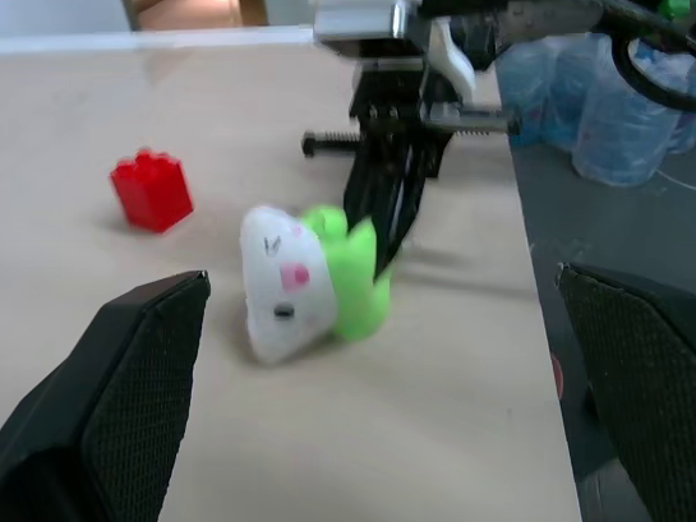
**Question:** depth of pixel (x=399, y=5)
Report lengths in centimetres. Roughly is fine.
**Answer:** 19 centimetres.

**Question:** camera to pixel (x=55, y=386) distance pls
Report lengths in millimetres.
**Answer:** 62 millimetres.

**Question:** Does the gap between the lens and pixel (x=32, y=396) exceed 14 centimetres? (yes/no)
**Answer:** No.

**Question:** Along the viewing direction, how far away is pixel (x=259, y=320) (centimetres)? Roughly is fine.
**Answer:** 21 centimetres.

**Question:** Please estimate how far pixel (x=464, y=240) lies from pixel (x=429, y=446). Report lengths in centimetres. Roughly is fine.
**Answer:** 13 centimetres.

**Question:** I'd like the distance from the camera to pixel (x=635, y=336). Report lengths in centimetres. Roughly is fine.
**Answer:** 8 centimetres.

